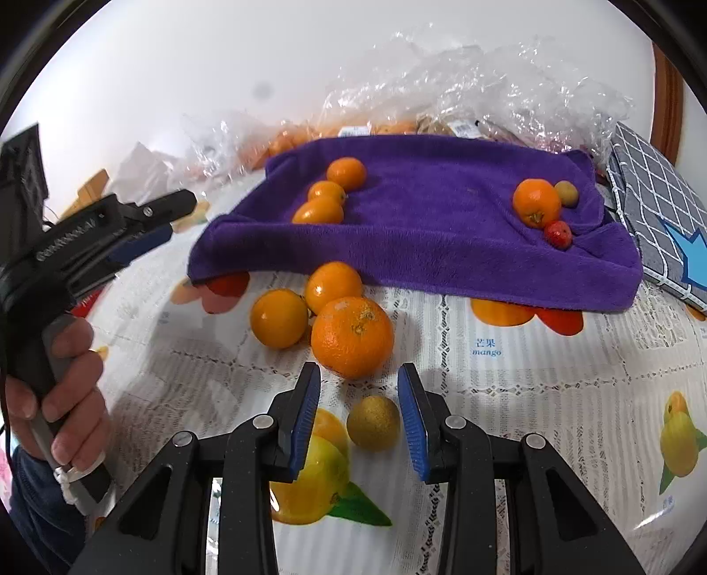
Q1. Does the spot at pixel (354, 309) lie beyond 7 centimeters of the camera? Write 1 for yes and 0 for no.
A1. 1

